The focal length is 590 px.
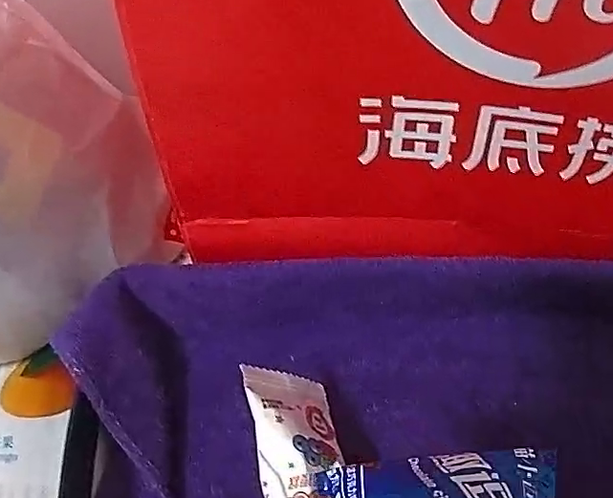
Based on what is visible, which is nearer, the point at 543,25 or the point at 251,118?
the point at 543,25

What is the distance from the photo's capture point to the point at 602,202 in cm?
18.5

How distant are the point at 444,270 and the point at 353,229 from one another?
3.6 cm

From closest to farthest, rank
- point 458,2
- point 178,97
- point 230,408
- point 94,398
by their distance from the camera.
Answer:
1. point 458,2
2. point 178,97
3. point 94,398
4. point 230,408

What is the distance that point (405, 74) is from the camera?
0.527ft

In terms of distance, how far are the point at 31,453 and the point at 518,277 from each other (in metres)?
0.204

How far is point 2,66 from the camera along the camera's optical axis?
0.589ft

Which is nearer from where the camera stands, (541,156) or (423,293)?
(541,156)

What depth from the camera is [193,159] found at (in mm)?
189

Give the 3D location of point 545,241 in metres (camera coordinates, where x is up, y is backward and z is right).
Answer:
(0.005, -0.204, 0.087)

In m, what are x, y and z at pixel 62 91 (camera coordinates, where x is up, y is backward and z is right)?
(0.062, -0.205, -0.094)

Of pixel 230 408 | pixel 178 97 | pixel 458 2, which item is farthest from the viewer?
pixel 230 408

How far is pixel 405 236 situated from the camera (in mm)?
210

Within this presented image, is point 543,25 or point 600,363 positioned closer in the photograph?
point 543,25

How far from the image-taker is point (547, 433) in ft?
0.642

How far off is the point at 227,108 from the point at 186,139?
0.058ft

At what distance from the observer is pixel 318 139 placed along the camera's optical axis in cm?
18.1

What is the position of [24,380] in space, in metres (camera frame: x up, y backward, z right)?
(-0.048, -0.231, -0.125)

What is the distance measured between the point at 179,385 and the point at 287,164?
0.297 feet

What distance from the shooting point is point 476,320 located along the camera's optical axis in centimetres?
21.9

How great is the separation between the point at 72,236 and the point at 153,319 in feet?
0.150

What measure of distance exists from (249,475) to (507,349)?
4.32 inches

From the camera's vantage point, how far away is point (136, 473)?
0.189 m
